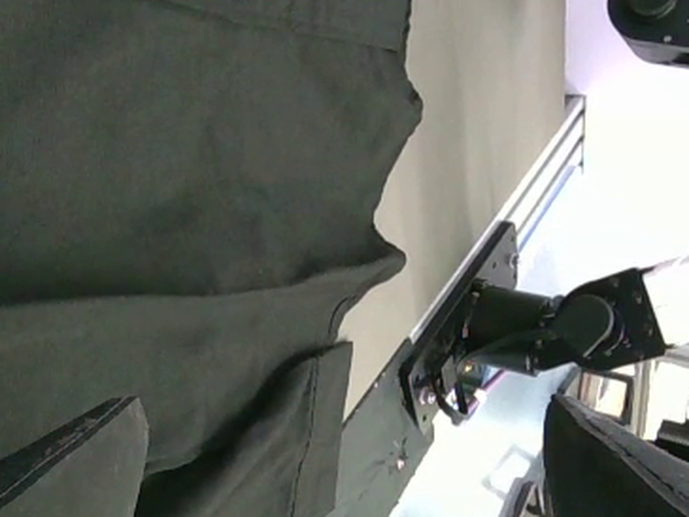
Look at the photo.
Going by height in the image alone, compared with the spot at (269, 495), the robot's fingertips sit higher.
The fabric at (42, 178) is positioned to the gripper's left.
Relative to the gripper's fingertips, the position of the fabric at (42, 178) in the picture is higher.
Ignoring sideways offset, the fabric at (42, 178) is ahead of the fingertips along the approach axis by 10.8 centimetres.
